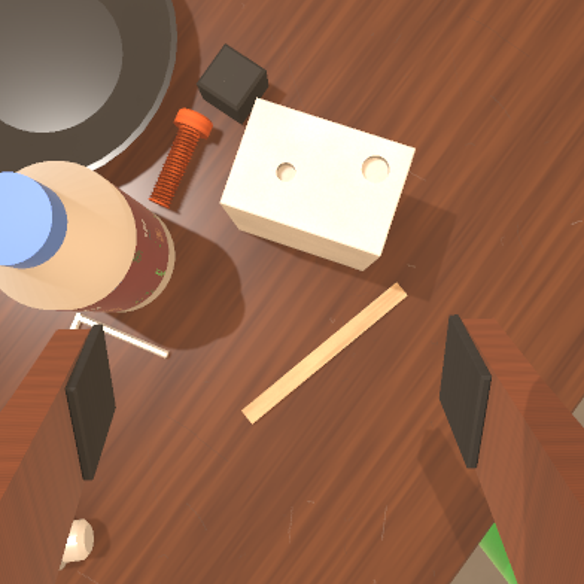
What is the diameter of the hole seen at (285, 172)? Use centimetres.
~0.8 centimetres
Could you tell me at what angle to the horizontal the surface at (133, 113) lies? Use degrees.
~32°
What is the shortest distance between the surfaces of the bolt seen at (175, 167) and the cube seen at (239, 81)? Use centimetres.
~0.9 centimetres
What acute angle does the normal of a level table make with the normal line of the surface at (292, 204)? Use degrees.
~0°
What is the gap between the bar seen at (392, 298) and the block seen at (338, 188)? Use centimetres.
~1.5 centimetres
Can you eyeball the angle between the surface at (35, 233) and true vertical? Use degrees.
~90°
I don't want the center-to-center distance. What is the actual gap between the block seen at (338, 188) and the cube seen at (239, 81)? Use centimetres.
~1.8 centimetres
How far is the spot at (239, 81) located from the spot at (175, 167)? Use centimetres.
~5.3 centimetres
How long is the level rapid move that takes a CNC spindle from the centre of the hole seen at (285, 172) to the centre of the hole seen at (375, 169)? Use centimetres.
~3.5 centimetres
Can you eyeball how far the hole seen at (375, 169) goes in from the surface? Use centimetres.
~0.4 centimetres
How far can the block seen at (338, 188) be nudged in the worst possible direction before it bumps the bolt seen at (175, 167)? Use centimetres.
~2.9 centimetres
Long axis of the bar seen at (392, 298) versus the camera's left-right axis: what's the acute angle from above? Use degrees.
~39°
